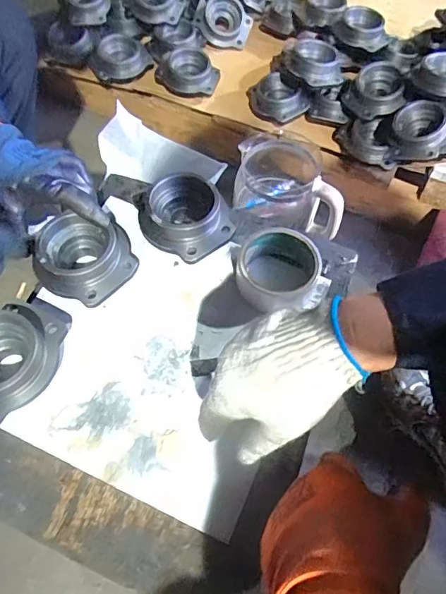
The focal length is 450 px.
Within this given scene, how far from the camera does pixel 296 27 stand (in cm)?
98.7

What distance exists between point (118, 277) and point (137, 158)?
526 mm

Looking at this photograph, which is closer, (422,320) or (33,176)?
(422,320)

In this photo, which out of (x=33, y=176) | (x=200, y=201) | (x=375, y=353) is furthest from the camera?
(x=200, y=201)

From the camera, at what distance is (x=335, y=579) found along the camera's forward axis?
0.727 feet

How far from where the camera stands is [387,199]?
2.829ft

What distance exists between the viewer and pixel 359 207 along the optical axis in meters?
0.907

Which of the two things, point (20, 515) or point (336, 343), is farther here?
point (20, 515)

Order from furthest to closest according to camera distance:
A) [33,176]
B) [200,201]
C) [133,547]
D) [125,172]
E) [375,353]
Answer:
[125,172], [200,201], [33,176], [133,547], [375,353]

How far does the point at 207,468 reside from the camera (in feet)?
1.413

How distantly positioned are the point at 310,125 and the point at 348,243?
9.42 inches

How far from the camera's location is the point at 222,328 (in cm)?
49.9

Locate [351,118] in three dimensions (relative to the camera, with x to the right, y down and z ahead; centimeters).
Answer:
(23.8, -33.0, 83.7)

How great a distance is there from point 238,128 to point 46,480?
72.9 centimetres

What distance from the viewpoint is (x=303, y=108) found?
0.862 meters

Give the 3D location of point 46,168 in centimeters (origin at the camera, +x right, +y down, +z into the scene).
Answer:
(-19.2, -13.9, 49.2)

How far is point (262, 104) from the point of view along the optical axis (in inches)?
34.28

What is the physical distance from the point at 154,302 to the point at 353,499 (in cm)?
31.3

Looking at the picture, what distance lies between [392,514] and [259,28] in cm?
106.1

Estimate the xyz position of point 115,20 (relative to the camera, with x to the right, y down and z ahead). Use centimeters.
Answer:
(-23.7, -60.8, 99.8)

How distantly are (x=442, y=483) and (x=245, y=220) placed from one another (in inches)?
19.30

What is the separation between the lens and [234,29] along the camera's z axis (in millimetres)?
1017

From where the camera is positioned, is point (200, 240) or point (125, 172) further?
point (125, 172)
